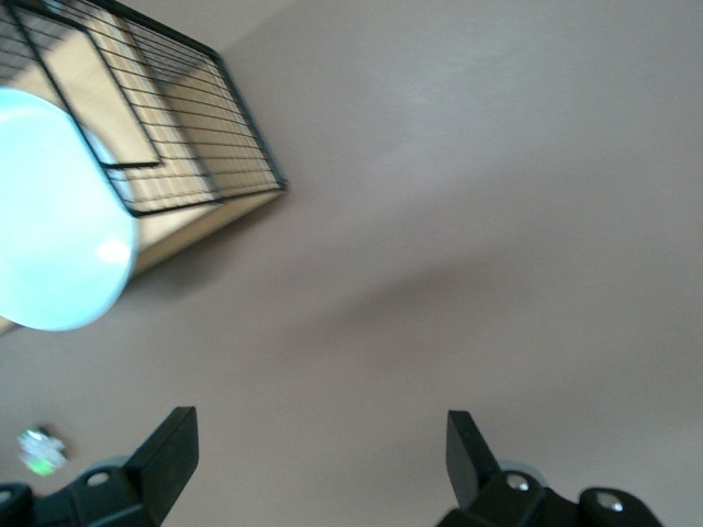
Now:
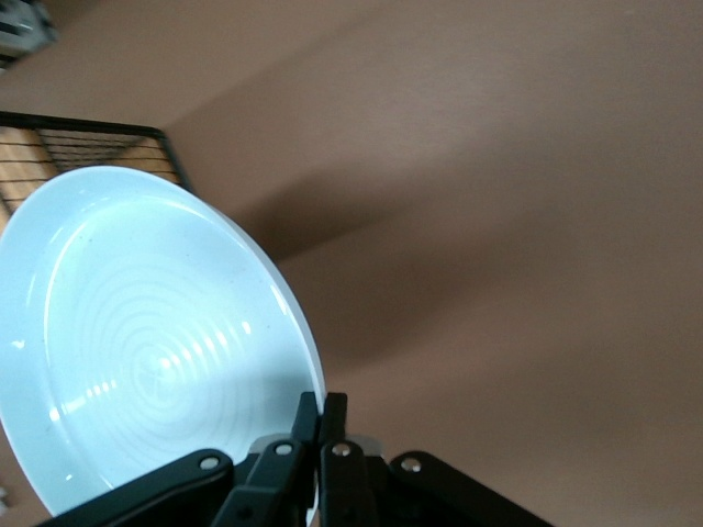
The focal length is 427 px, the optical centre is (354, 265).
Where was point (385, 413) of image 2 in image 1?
[446, 326]
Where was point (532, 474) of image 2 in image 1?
[597, 379]
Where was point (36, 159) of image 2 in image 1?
[127, 43]
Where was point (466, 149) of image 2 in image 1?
[521, 46]
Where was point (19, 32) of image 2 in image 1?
out of view
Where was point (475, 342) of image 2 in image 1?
[535, 243]
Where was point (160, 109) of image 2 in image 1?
[218, 33]
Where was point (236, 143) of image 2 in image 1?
[293, 60]
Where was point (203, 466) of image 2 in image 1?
on the gripper
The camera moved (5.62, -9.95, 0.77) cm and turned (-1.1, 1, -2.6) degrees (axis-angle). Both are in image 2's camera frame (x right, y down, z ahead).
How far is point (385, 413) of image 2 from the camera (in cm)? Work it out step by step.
Match in image 1: (446, 326)
Lens distortion: small
Corrected for the turn = (446, 326) rotated by (1.1, -1, 2.6) degrees = (435, 321)
Shift in y = 321 - 413 = -92 px
Pixels from centre = 321 - 265 = 56 px
Depth = (focal length * move down - pixels from centre * move ahead) / shift = (427 * (-9.95) - 56 * 0.77) / (-92) = (-4248.65 - 43.12) / (-92) = -4291.77 / (-92) = 46.6 cm
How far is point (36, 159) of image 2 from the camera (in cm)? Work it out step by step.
Match in image 1: (127, 43)
Lens distortion: small
Corrected for the turn = (127, 43) rotated by (1.1, -1, 2.6) degrees = (126, 20)
Shift in y = 20 - 159 = -139 px
Pixels from centre = 20 - 265 = -245 px
Depth = (focal length * move down - pixels from centre * move ahead) / shift = (427 * (-9.95) - (-245) * 0.77) / (-139) = (-4248.65 - (-188.65)) / (-139) = -4060 / (-139) = 29.2 cm
